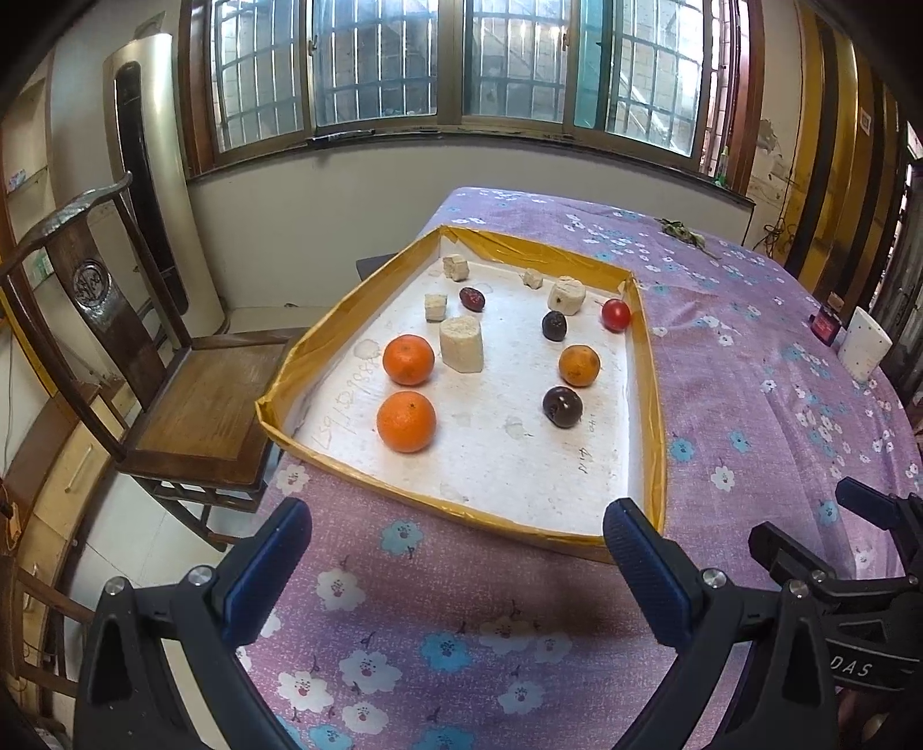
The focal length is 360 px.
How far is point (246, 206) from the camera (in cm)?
129.5
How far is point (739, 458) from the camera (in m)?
0.211
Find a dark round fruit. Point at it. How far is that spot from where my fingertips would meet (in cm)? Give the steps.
Where the fingertips would meet: at (455, 489), depth ≈ 13.1 cm
Dark round fruit: at (562, 404), depth ≈ 21.9 cm
Ahead = object depth − fingertip depth = 21.9 − 13.1 = 8.8 cm
Right of the fingertips ≈ 6.9 cm
Down from the fingertips ≈ -3.0 cm
Total distance = √(ahead² + right² + down²) = √(8.8² + 6.9² + (-3.0)²) = 11.6 cm
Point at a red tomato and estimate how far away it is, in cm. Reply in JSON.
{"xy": [616, 313], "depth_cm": 30.2}
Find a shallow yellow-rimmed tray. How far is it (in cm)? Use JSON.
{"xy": [498, 467], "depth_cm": 20.4}
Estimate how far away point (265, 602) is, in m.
0.069
